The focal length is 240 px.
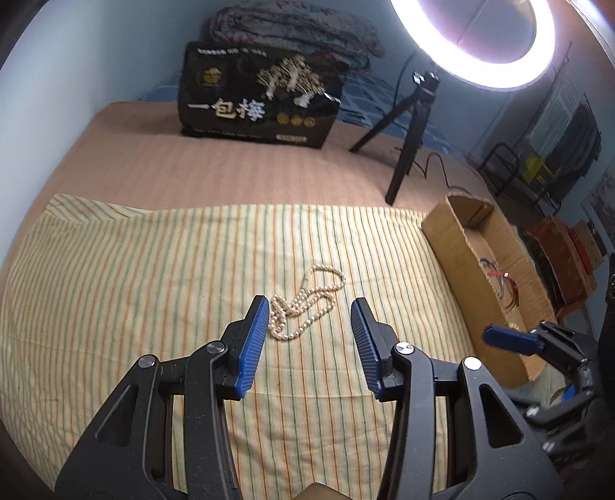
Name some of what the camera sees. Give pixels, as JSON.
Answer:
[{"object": "pearl necklace", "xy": [303, 303]}]

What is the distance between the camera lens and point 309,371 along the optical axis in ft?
0.543

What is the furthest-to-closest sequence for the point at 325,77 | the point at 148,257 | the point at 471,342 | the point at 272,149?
the point at 272,149 → the point at 325,77 → the point at 471,342 → the point at 148,257

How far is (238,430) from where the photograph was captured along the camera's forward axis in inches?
4.86

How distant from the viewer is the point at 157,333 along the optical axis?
0.482 ft

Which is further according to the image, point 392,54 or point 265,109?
point 392,54

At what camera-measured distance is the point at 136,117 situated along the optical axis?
0.300 metres

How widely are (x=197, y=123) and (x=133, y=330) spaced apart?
0.290m

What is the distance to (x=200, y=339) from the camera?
157mm

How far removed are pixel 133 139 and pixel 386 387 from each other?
417 mm

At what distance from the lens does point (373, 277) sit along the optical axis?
0.773 ft

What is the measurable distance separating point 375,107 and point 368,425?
82.3cm

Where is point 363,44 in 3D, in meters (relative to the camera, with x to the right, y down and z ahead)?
(0.232, -0.835, 0.717)

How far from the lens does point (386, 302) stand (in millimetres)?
222

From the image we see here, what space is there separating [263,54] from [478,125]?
7.022 feet

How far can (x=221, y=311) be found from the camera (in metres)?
0.176

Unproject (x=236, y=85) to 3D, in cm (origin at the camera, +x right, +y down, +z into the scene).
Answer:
(-9.9, -21.7, 26.5)

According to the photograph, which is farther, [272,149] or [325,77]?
[272,149]
